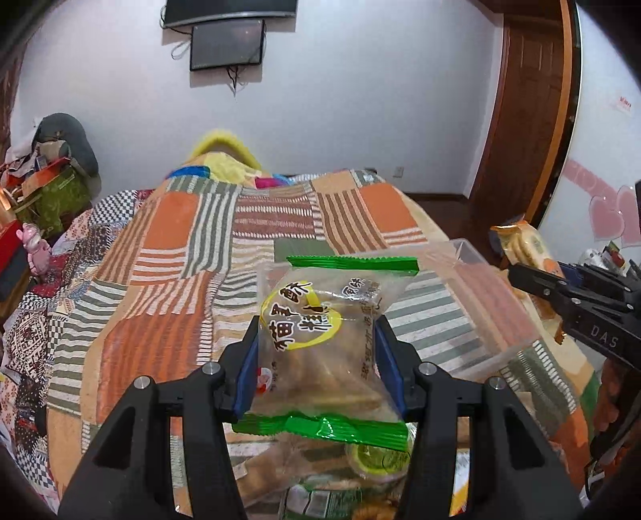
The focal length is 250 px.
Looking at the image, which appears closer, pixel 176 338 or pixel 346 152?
pixel 176 338

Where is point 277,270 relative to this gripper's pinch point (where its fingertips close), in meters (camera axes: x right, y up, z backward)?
(-0.044, 0.023, -0.113)

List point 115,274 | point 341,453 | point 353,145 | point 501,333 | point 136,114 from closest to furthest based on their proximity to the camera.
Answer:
point 341,453, point 501,333, point 115,274, point 136,114, point 353,145

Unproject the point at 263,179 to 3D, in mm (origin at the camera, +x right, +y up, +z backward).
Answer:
(-184, 251, -734)

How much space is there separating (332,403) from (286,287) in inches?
2.23

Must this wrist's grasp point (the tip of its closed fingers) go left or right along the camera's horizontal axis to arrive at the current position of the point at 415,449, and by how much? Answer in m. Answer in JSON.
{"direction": "right", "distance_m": 0.025}

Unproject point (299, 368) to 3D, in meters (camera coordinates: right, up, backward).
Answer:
(-0.009, -0.043, -0.089)

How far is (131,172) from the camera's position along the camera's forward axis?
112.9 cm

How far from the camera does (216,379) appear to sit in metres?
0.07

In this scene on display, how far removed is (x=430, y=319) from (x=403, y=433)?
0.22m

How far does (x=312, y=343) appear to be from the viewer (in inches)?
3.61

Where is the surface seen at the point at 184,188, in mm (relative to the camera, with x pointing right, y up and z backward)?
(-363, 187, -562)

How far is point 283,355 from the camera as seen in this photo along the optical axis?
0.09m

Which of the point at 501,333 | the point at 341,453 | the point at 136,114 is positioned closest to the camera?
the point at 341,453

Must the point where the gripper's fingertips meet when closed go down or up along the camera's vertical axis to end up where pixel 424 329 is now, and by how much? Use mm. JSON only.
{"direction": "down", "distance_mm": 47}

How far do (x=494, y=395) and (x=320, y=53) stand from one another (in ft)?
5.19

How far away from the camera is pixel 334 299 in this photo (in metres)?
0.10

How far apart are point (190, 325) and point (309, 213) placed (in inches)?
14.65

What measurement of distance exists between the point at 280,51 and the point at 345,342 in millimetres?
1504

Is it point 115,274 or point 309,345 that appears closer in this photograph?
point 309,345

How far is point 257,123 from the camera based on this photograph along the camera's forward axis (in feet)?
4.10

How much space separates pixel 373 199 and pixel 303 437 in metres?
0.56

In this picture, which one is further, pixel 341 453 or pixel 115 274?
pixel 115 274

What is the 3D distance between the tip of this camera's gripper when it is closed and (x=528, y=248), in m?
0.16

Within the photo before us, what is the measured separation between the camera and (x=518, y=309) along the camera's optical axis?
0.26m

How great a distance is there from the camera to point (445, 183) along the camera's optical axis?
192.6 cm

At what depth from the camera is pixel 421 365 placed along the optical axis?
0.07 meters
